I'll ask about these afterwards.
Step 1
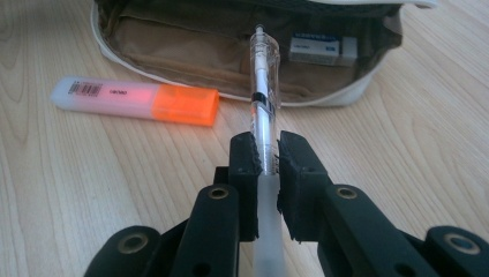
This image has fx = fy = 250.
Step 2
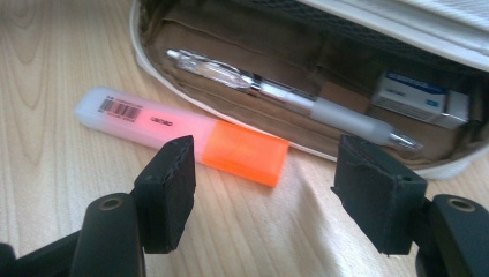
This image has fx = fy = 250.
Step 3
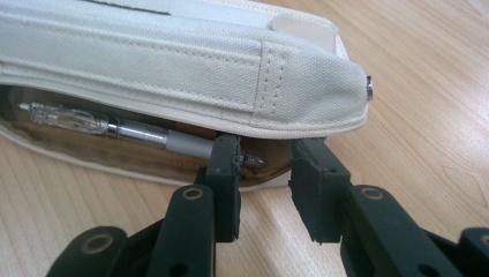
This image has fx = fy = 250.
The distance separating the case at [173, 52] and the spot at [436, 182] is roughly 17.2 cm.
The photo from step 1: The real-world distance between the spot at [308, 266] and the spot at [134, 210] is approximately 10.3 cm.
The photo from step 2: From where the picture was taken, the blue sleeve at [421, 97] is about 13.2 cm away.
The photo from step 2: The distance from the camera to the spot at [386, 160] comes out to 7.7 cm.
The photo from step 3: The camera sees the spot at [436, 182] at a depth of 15.7 cm.
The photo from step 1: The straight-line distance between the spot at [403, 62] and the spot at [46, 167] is 25.5 cm.
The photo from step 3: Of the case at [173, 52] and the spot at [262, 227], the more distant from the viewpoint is the spot at [262, 227].
